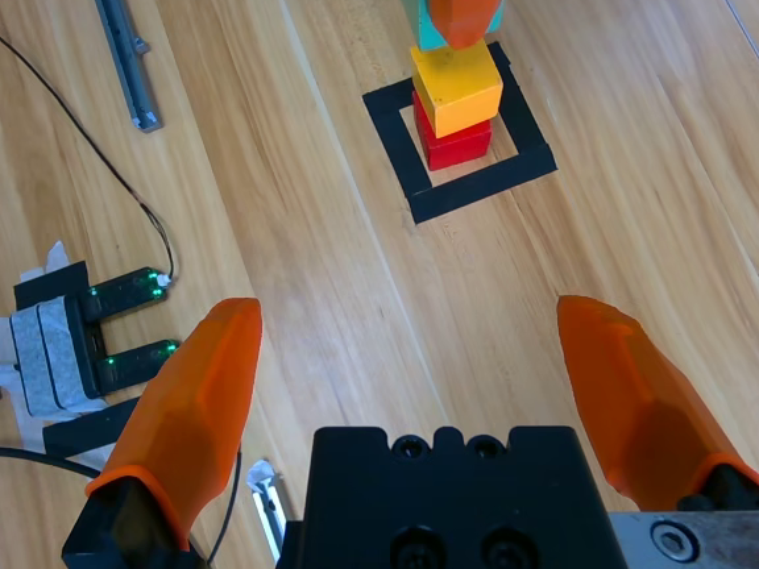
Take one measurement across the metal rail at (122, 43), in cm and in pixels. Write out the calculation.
Real size ~ 2.3 cm
Opposite edges: (109, 48), (141, 38)
Size in pixels = sqrt((141 - 109)**2 + (48 - 38)**2) = 34 px
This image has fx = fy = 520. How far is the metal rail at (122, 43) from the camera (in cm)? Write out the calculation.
Depth = focal length * real size / size in pixels = 520 * 2.3 / 34 = 35.2 cm
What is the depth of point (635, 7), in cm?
35.6
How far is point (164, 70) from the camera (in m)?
0.381
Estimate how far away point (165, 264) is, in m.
0.361
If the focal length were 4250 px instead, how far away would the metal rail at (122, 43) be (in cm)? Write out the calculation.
Depth = focal length * real size / size in pixels = 4250 * 2.3 / 34 = 287.5 cm
